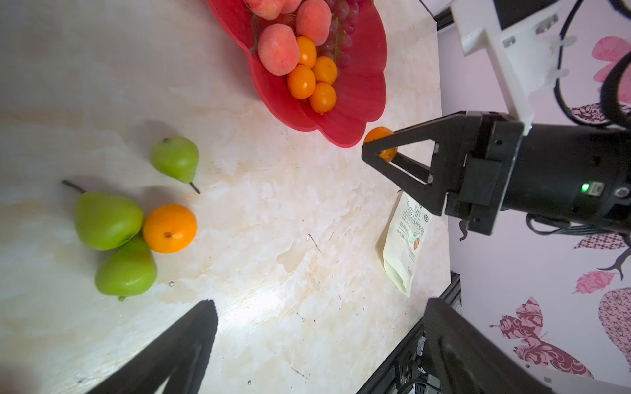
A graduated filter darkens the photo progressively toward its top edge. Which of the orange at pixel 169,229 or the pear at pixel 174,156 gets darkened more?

The pear

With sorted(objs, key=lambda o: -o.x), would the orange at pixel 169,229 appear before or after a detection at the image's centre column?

After

